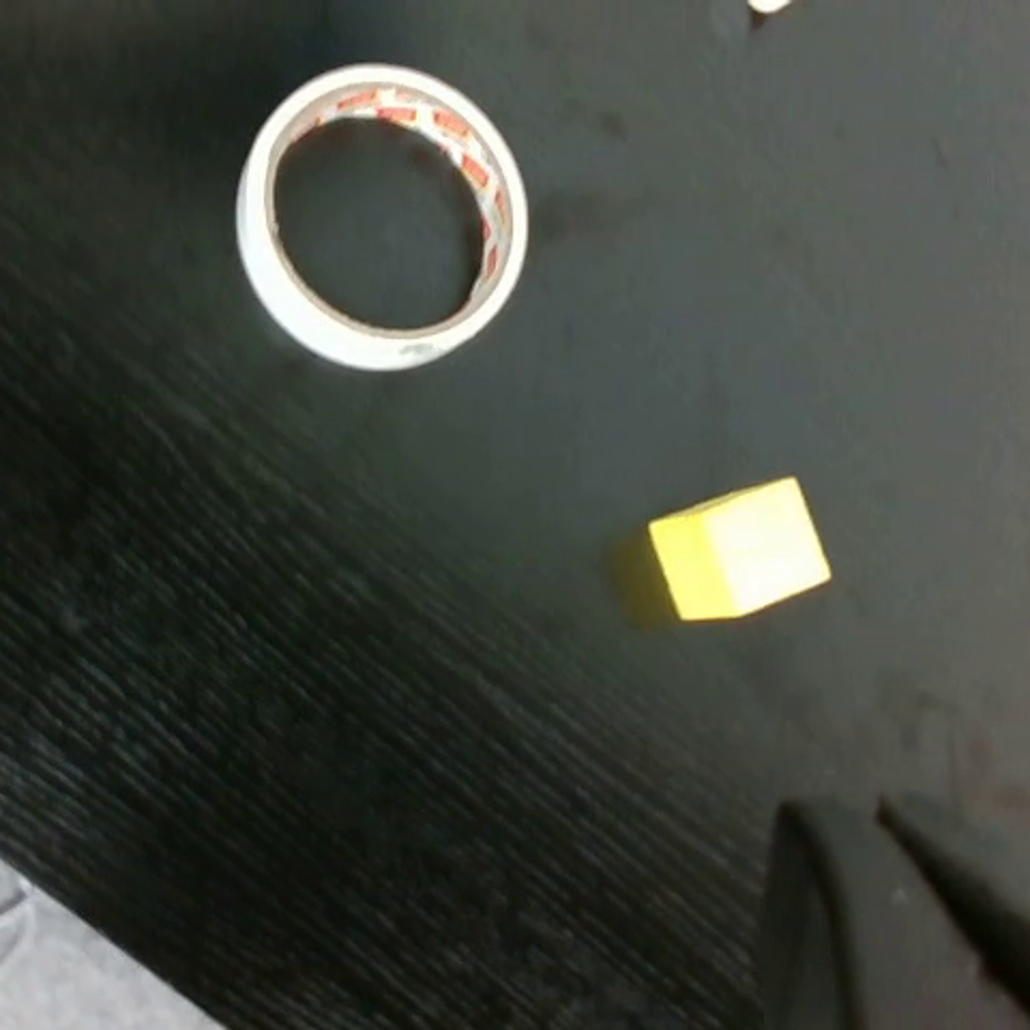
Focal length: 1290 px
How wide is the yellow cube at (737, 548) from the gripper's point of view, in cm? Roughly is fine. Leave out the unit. 5
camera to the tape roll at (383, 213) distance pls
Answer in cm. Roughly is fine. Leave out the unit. 43
